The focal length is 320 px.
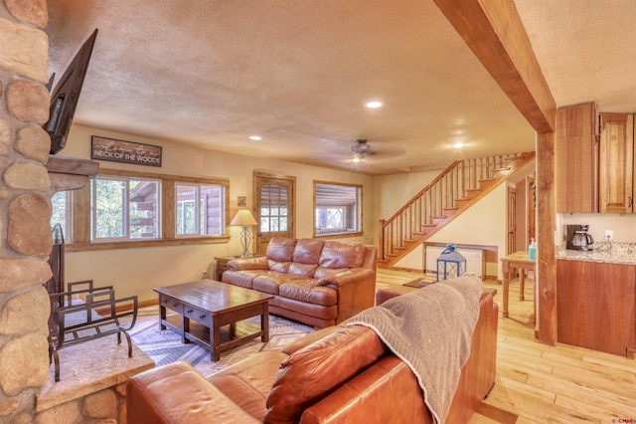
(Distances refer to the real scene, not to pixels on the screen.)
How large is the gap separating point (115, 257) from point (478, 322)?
166 inches

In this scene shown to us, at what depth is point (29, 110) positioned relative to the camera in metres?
1.33

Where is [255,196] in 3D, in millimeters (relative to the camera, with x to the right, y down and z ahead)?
(-1115, -277, 5703)

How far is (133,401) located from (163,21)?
1.88 meters

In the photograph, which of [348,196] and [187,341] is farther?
[348,196]

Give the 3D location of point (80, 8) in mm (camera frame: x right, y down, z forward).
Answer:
(-1238, -1062, 1659)

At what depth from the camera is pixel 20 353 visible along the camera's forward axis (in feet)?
4.25

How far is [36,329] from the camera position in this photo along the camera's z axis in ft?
4.38

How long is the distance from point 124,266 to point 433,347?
4.18 m

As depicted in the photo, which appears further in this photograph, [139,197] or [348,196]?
[348,196]

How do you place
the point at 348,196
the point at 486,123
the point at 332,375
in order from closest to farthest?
the point at 332,375
the point at 486,123
the point at 348,196

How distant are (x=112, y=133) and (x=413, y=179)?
611cm

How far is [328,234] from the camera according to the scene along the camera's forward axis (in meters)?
7.32

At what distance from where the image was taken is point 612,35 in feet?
6.27

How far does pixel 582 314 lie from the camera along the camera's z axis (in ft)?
9.85

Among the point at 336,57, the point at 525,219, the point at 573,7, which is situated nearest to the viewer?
the point at 573,7

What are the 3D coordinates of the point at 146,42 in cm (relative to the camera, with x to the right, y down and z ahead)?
(-106, -105, 197)

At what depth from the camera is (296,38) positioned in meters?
1.92

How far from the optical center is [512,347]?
3.04 m

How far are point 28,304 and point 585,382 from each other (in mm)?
3512

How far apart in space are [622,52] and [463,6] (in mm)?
1778

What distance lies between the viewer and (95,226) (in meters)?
4.01

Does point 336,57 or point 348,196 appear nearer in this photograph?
point 336,57
